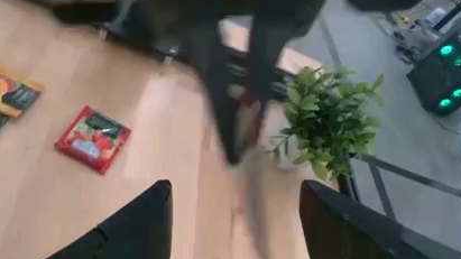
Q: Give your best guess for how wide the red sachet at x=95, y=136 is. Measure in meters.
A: About 0.063m.
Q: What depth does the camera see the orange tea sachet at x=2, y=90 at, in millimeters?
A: The camera is 413mm from the orange tea sachet at x=2, y=90.
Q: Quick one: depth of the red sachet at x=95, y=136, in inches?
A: Depth: 17.2in.
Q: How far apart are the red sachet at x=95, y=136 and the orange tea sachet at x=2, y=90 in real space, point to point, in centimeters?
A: approx 11.5cm
